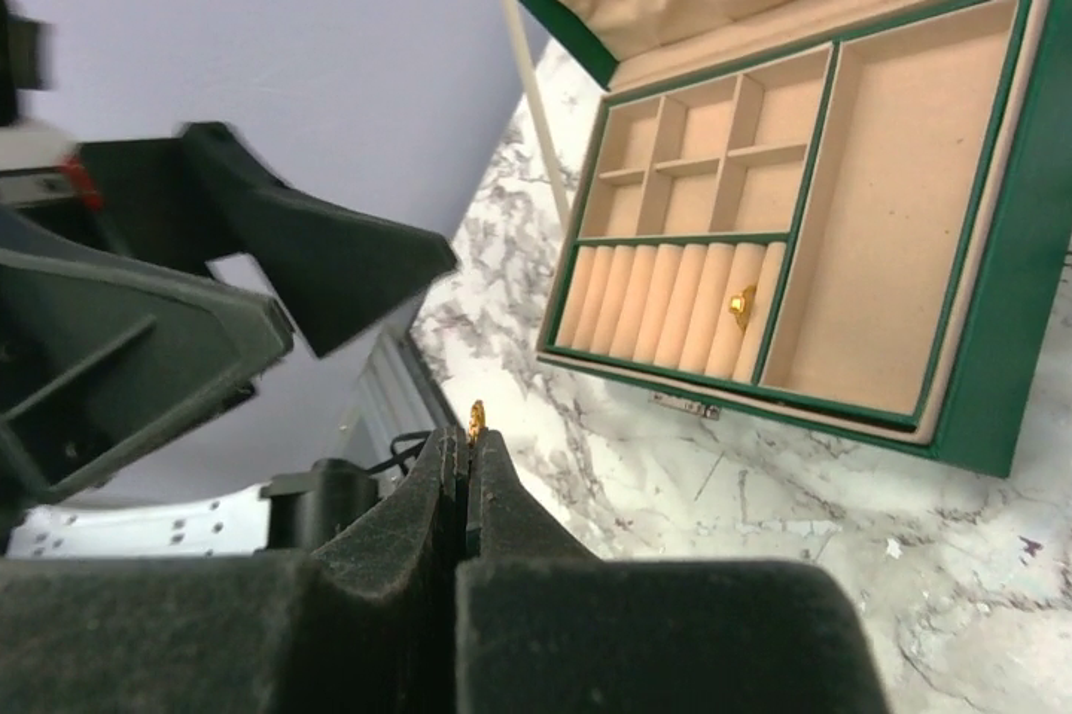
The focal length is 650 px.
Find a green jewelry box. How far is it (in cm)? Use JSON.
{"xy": [841, 145], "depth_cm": 27.0}
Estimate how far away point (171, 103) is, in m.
0.552
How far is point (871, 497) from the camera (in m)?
0.276
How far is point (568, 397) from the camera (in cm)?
45.6
